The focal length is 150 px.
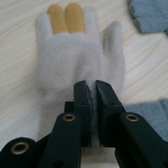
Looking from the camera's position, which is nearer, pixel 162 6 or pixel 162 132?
pixel 162 132

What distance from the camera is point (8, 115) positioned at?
14.2 cm

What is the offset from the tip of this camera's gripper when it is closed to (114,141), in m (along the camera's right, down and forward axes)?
(0.012, 0.023, -0.031)

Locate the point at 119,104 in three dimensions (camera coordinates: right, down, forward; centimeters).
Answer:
(1.9, 1.1, 8.1)

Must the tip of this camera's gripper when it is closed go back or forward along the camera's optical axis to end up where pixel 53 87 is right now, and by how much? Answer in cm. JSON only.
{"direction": "forward", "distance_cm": 2.9}

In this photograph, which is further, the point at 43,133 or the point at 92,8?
the point at 92,8

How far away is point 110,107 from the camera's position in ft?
0.262

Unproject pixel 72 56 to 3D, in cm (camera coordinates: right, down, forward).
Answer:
(-1.3, -3.0, 16.2)

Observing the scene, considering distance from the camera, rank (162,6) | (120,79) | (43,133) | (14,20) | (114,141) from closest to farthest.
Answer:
1. (114,141)
2. (43,133)
3. (120,79)
4. (14,20)
5. (162,6)

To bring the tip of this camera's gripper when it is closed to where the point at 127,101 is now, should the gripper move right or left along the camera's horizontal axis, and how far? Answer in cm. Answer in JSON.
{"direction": "right", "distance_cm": 4.0}

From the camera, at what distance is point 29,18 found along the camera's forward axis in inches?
7.93

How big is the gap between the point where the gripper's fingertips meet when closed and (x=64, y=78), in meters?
0.045

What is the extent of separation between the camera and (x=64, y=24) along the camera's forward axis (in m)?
0.191

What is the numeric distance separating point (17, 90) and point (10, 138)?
48mm

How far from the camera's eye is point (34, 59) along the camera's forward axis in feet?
0.568

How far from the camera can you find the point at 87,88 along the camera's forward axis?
0.344 feet

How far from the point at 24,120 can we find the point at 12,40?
0.335ft

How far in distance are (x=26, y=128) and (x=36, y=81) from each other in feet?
0.151

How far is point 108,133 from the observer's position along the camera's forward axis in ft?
0.269

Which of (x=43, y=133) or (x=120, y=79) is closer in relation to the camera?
(x=43, y=133)

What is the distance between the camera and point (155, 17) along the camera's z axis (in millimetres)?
210

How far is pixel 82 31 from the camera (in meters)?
0.187

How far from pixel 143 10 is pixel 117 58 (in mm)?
99

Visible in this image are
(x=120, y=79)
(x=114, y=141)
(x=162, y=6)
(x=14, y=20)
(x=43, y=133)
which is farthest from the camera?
(x=162, y=6)

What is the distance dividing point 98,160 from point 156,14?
0.203m

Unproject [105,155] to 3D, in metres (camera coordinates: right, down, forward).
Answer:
(0.016, 0.055, 0.117)

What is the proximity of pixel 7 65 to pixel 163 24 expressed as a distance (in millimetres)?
205
